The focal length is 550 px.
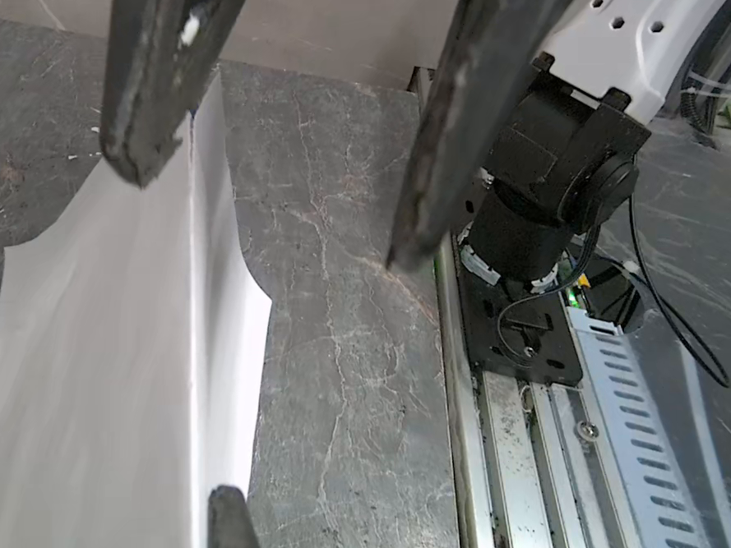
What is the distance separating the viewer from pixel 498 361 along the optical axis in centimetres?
41.0

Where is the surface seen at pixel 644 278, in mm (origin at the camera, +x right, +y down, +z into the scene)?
(208, 0, 518)

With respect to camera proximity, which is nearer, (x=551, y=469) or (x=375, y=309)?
(x=551, y=469)

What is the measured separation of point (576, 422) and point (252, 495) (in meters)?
0.21

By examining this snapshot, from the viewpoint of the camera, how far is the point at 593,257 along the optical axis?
508 millimetres

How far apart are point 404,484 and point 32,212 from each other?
32.4 centimetres

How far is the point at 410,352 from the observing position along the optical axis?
406mm

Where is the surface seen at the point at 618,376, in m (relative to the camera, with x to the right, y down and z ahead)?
(0.160, 0.061, 0.441)

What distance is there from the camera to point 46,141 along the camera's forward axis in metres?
0.45

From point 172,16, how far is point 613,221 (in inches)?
21.48

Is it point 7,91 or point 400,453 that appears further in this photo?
point 7,91

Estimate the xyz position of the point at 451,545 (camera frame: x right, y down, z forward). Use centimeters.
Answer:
(3.9, 13.1, 32.7)

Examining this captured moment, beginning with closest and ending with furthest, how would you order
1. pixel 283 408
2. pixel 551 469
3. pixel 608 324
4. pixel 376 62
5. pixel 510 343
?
1. pixel 283 408
2. pixel 551 469
3. pixel 510 343
4. pixel 608 324
5. pixel 376 62

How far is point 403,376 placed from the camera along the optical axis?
0.39 m

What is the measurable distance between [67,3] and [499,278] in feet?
2.00

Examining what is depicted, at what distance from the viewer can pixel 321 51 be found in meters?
0.69

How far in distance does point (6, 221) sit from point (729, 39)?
0.73 metres

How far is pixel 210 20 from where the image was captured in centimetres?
9.5

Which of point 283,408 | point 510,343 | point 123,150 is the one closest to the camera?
point 123,150

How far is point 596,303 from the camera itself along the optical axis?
0.48 meters

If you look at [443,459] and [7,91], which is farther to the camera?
[7,91]

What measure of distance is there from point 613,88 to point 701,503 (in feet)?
0.74

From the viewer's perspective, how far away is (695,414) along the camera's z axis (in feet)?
1.42
